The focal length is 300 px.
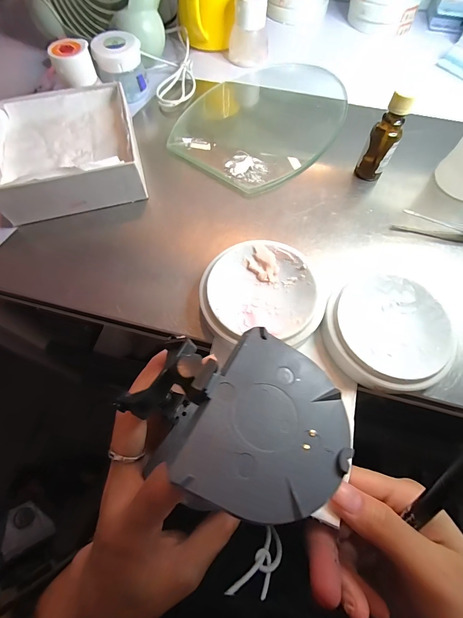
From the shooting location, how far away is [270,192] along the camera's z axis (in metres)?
0.287

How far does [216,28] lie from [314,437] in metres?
0.484

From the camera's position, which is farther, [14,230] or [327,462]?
[14,230]

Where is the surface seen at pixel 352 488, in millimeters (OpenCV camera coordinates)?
(63, 93, 155)

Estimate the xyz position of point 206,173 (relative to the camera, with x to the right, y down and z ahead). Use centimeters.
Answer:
(-2.4, -13.3, 29.3)

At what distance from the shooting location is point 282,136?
32.1 cm

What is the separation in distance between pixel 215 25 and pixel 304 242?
0.329 meters

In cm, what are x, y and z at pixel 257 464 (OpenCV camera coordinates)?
(0.9, 5.5, 10.7)

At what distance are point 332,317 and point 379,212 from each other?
0.133 m

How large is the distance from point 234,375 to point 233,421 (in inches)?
0.73

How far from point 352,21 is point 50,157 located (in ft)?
1.538

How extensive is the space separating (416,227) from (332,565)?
0.875ft

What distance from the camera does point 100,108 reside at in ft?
0.997

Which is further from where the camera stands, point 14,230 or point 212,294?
point 14,230

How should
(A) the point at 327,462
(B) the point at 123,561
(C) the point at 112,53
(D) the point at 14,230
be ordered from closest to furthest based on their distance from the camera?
(A) the point at 327,462
(B) the point at 123,561
(D) the point at 14,230
(C) the point at 112,53

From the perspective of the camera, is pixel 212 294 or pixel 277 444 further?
pixel 212 294

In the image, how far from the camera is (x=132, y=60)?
0.329 metres

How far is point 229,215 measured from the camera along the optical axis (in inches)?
10.91

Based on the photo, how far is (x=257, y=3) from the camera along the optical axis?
34.5cm

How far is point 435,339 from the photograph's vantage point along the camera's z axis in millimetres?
211

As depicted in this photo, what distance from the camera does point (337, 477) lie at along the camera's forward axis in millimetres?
109

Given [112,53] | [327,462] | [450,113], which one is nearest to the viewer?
[327,462]

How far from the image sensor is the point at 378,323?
220 millimetres
